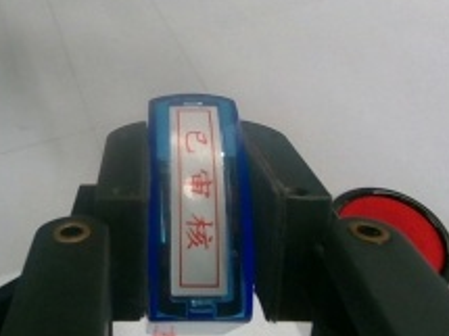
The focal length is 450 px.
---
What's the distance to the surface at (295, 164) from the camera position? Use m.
Its depth is about 0.088 metres.
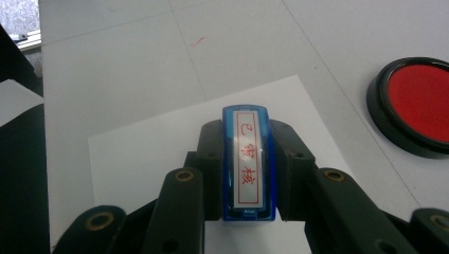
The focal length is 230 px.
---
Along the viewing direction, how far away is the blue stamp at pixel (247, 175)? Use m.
Around 0.079 metres.
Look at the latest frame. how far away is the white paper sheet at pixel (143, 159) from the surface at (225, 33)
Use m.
About 0.115 metres, straight-line.
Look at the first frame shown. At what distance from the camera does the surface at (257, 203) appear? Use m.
0.086 metres.
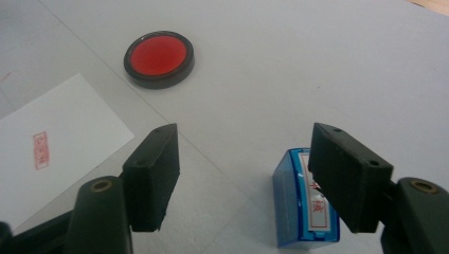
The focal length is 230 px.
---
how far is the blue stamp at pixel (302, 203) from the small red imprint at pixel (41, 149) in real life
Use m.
0.209 metres
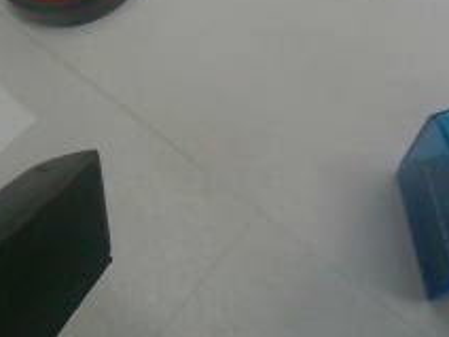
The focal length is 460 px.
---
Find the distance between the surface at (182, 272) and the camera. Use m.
Around 0.176 metres.
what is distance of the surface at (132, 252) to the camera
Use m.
Looks like 0.182 metres.
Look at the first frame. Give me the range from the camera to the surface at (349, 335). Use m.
Depth: 0.071 metres.
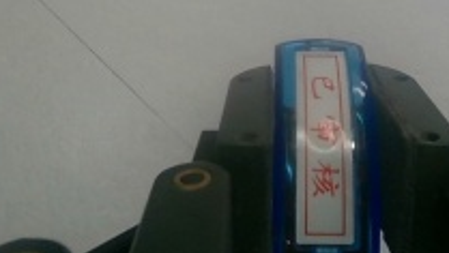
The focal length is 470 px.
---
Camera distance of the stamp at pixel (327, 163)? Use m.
The depth is 0.079 metres.
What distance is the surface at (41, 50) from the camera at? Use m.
I'd estimate 0.163 metres.
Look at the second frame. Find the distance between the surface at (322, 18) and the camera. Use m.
Approximately 0.188 metres.
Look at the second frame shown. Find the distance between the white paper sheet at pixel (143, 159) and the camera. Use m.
Roughly 0.142 metres from the viewpoint.
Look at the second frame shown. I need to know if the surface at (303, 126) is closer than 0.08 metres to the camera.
no
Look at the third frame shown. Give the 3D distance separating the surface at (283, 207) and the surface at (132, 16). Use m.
approx 0.273 metres
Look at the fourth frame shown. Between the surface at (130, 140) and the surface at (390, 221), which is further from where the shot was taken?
The surface at (130, 140) is further.
